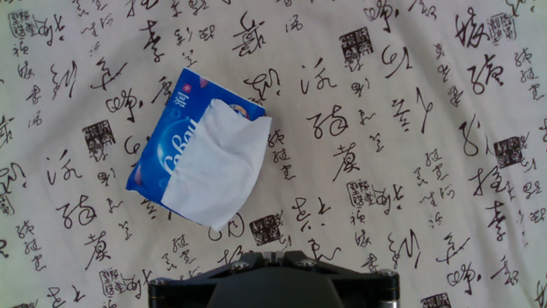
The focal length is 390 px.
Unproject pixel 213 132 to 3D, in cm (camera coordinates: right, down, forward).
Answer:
(-6.0, -2.2, 38.7)

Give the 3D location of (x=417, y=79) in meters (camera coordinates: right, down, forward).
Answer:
(0.160, -0.083, 0.433)

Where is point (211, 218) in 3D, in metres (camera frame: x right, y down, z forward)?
(-0.063, 0.067, 0.398)

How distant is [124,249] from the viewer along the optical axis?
44.8 cm

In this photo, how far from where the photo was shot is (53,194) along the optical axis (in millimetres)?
448

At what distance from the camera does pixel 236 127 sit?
38.3cm

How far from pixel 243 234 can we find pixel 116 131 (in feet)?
0.61

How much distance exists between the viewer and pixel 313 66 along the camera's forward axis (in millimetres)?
437

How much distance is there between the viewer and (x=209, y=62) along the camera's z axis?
1.437 ft

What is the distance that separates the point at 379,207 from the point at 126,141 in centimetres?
29.8

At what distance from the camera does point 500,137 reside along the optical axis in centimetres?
43.3

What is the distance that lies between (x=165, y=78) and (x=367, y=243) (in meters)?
0.30

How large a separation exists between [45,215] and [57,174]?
5.0 centimetres

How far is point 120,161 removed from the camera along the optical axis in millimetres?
447

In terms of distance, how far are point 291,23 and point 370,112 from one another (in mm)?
132

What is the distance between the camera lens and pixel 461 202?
0.44 meters

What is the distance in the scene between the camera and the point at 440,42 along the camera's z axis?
1.409ft

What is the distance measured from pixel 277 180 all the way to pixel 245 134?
8.0 centimetres
